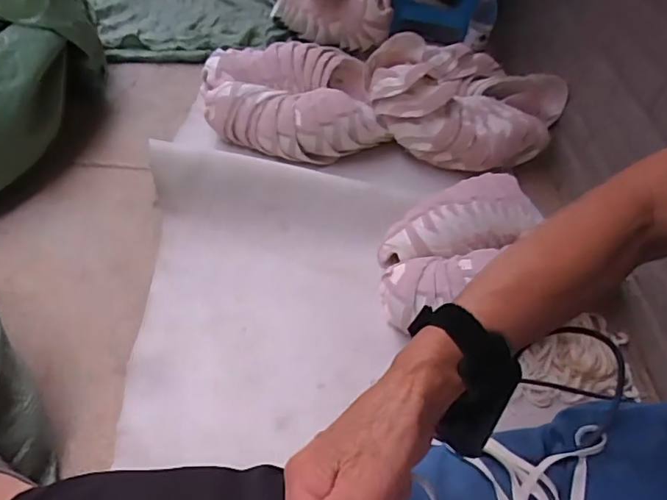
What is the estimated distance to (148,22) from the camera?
171.6 cm

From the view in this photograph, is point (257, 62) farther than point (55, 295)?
Yes

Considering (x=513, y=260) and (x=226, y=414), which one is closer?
(x=513, y=260)

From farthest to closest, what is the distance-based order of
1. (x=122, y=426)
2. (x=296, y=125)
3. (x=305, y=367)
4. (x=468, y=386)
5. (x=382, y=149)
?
(x=382, y=149)
(x=296, y=125)
(x=305, y=367)
(x=122, y=426)
(x=468, y=386)

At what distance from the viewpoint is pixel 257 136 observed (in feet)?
3.944

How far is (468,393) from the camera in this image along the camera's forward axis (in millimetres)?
326

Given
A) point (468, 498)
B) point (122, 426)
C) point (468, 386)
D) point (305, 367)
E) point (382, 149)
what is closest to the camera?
point (468, 386)

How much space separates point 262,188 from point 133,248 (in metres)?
0.264

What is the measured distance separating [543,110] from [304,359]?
2.785 feet

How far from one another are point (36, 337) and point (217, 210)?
37.2cm

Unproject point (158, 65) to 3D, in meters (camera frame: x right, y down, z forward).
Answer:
(-0.478, -0.503, 1.501)

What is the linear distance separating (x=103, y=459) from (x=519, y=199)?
2.539 feet

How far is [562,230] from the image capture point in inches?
13.68

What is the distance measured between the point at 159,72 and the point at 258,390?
102.0cm

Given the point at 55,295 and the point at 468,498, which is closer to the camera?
the point at 468,498

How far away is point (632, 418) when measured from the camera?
0.409 meters

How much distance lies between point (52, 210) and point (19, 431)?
50.4cm

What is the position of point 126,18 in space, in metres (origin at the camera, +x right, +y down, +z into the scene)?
(-0.644, -0.723, 1.714)

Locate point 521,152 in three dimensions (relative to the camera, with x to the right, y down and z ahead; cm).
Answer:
(42.9, -22.3, 124.4)

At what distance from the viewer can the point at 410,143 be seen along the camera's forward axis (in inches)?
47.83

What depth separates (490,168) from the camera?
4.038 feet

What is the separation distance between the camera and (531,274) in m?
0.335

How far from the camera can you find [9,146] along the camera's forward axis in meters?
1.052
